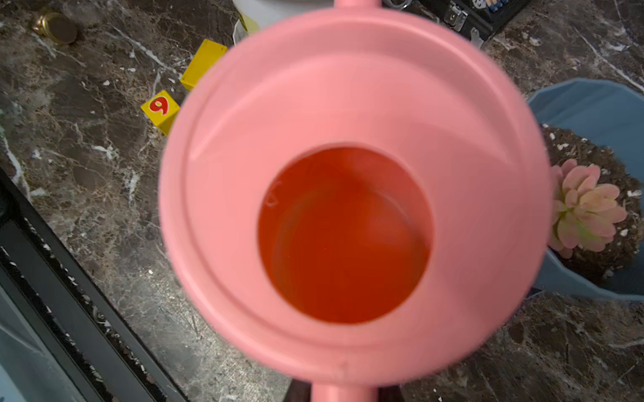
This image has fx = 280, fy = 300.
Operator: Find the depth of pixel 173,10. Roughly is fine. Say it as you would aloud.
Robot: Thirty-seven centimetres.
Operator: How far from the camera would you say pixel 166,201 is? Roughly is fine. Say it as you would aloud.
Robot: Seven centimetres.
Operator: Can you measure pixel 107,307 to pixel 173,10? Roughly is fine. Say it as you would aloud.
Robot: Thirty-three centimetres.
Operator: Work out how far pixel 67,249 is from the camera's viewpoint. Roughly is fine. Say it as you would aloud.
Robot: Twenty-nine centimetres.
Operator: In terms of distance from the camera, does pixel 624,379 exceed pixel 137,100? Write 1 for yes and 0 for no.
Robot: 0
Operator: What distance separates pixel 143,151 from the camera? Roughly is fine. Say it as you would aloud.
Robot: Thirty-two centimetres.
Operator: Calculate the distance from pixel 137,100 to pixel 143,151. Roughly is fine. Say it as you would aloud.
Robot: Six centimetres.
